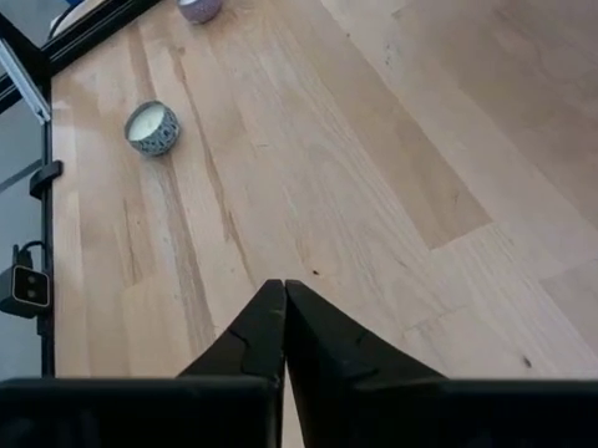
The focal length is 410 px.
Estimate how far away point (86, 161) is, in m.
0.546
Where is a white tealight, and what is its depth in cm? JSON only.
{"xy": [146, 122], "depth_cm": 47.1}
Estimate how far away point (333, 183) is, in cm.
36.5
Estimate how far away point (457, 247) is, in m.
0.295
